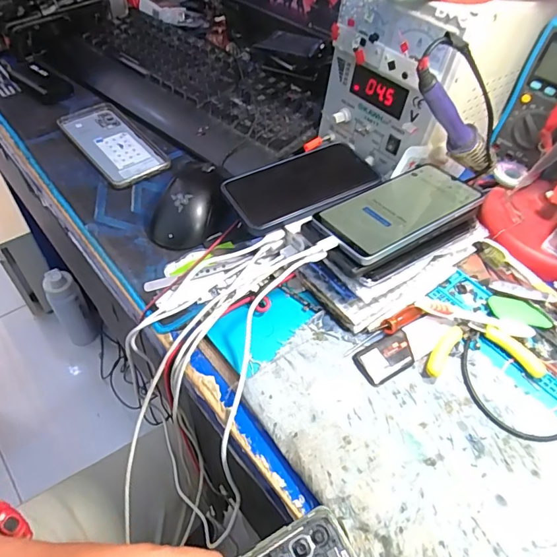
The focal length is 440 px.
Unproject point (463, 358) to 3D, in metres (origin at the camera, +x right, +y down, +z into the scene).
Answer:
(0.163, 0.070, 0.390)

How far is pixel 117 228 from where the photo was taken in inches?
19.25

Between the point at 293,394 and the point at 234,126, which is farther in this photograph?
the point at 234,126

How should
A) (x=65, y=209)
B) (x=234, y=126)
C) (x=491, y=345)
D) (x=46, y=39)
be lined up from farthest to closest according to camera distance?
(x=46, y=39) → (x=234, y=126) → (x=65, y=209) → (x=491, y=345)

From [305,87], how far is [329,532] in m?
0.553

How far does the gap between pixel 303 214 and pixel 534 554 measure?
1.062ft

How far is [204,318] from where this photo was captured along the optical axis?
396 mm

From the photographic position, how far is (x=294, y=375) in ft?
1.225

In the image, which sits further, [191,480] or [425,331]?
[191,480]

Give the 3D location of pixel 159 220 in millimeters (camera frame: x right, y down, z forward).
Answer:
(-126, -62, 468)

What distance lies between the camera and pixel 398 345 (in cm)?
39.5

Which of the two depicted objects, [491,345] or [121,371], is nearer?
[491,345]

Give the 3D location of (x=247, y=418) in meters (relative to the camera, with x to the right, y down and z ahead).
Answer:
(-0.025, 0.113, 0.359)

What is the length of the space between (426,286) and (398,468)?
178 mm

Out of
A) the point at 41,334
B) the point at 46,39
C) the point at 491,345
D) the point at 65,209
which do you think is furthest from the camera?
the point at 41,334

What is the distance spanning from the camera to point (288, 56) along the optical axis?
604mm

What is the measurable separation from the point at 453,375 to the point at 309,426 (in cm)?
13.5

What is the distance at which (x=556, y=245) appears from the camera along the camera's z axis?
1.497ft

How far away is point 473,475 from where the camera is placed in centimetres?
33.0

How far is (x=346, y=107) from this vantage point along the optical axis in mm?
508

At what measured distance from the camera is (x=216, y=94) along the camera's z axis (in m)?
0.610

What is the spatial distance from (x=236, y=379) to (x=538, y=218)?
372mm

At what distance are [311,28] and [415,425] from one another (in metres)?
0.552
